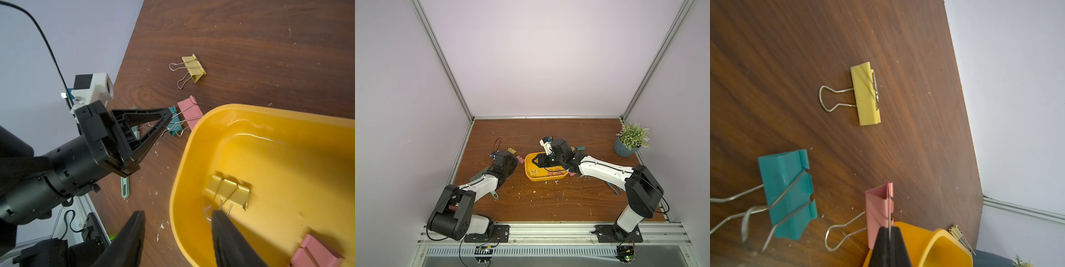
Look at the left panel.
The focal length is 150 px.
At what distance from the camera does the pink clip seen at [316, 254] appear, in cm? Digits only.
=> 14.5
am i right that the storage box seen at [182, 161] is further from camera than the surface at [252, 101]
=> no
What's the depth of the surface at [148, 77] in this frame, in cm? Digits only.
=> 38.7
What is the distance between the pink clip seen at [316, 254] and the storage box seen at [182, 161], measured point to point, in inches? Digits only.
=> 5.9
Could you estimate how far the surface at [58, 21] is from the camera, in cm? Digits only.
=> 38.2
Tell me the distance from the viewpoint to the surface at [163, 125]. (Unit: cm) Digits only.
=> 20.7
